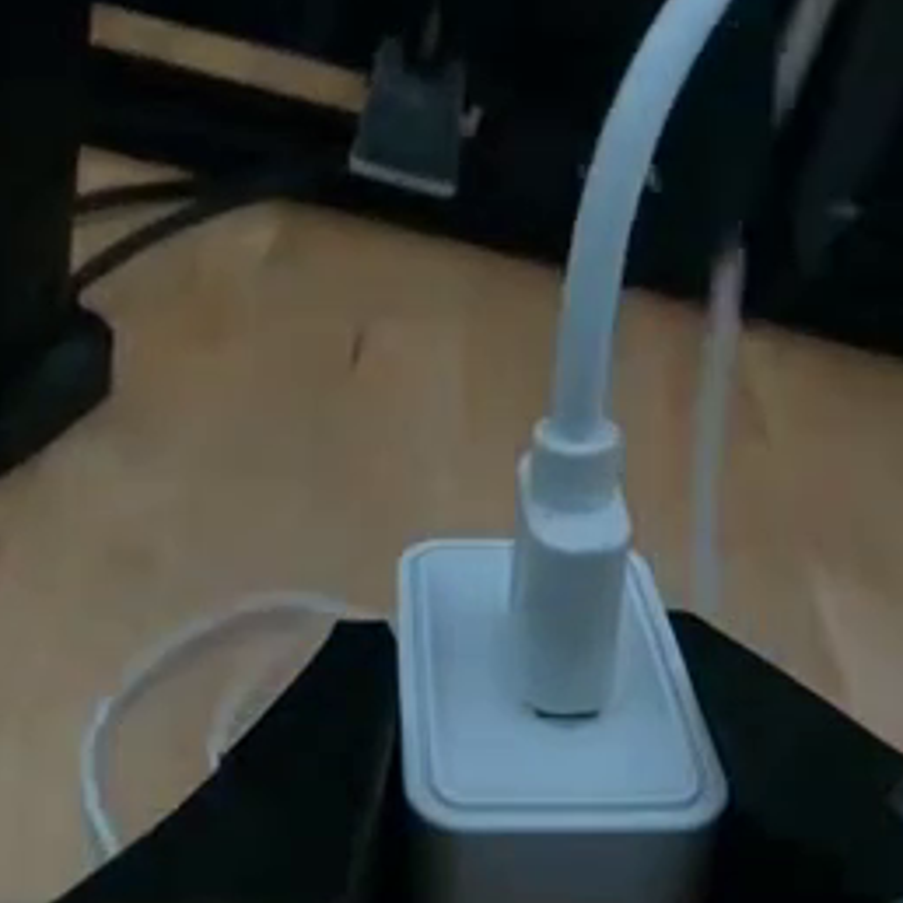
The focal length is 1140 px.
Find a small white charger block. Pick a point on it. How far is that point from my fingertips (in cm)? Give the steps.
Where the fingertips would meet: pixel (516, 667), depth ~ 11.0 cm
Small white charger block: pixel (561, 806), depth ~ 7.9 cm
Ahead = object depth - fingertip depth = 7.9 - 11.0 = -3.1 cm
Right of the fingertips ~ 0.0 cm
Down from the fingertips ~ 0.4 cm
Straight-line distance = sqrt(ahead**2 + right**2 + down**2) = sqrt((-3.1)**2 + 0.0**2 + 0.4**2) = 3.1 cm
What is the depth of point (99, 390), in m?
0.366
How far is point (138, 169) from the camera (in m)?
0.502
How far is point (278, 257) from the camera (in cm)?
47.6
